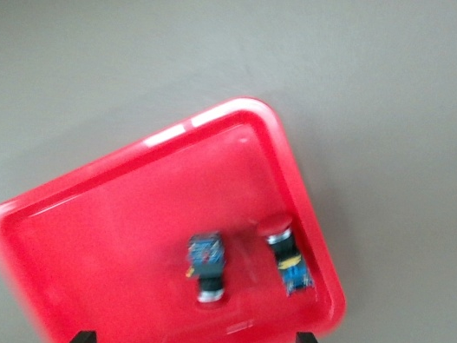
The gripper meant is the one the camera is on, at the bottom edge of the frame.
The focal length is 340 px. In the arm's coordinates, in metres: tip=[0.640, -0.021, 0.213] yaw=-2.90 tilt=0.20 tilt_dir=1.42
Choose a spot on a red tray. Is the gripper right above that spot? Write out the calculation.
Red tray: pixel (95, 260)
Going straight down, the gripper lands at: (224, 216)
Error right in the image: about -0.149 m
Error up in the image: about -0.053 m
Image right, in the arm's axes = (cos(yaw), sin(yaw)) = (cos(-2.90), sin(-2.90)) = (-0.971, -0.239)
Image up, in the arm's axes = (-sin(yaw), cos(yaw)) = (0.239, -0.971)
Move = error right * image right + error up * image up = -0.149 * (-0.971, -0.239) + (-0.053) * (0.239, -0.971) = (0.132, 0.087) m
New position = tip + move = (0.640, -0.021) + (0.132, 0.087) = (0.772, 0.066) m
Length of the move = sqrt(0.132^2 + 0.087^2) = 0.158 m
Lined up (within 0.02 m)? 0.158 >= 0.02, so no
